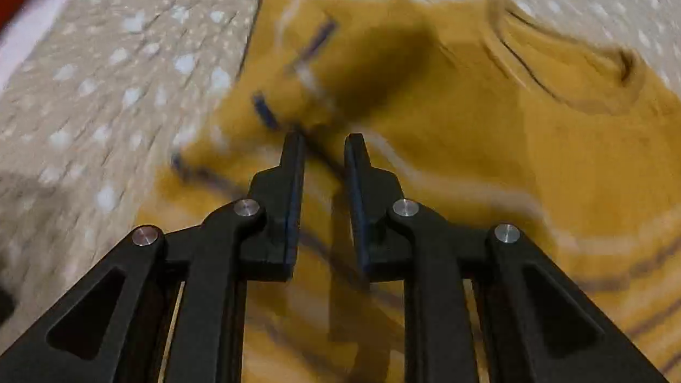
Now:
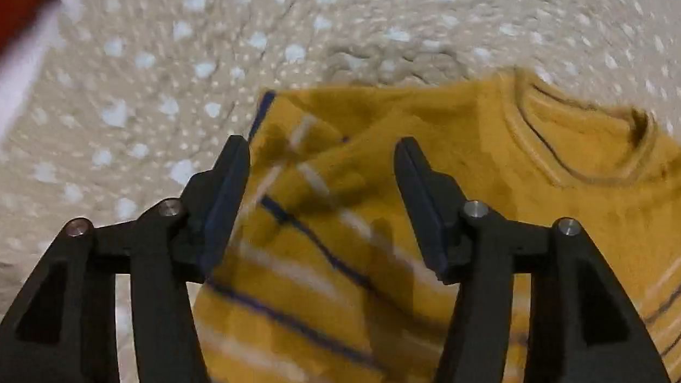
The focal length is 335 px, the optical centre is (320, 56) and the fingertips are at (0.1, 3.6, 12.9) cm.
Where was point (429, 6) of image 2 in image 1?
out of view
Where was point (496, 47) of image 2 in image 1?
out of view
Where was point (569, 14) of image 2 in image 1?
out of view
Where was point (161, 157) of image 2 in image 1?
[169, 52]
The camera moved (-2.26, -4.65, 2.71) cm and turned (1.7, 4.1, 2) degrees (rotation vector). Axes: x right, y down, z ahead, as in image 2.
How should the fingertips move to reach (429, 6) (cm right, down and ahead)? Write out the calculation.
Same point in image 1: out of view, so can't triangulate
Estimated depth ~ 22.9 cm
Right of the camera ~ 7.7 cm
Down from the camera ~ -3.6 cm
From the fingertips = (right, down, depth) - fingertips = (7.7, -3.6, 22.9) - (0.1, 3.6, 12.9) = (7.6, -7.2, 10.0) cm
Between the fingers? no
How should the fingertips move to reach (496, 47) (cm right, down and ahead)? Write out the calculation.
Same point in image 1: out of view, so can't triangulate
Estimated depth ~ 20.9 cm
Right of the camera ~ 12.2 cm
Down from the camera ~ -0.6 cm
From the fingertips = (right, down, depth) - fingertips = (12.2, -0.6, 20.9) - (0.1, 3.6, 12.9) = (12.1, -4.2, 8.0) cm
Between the fingers? no
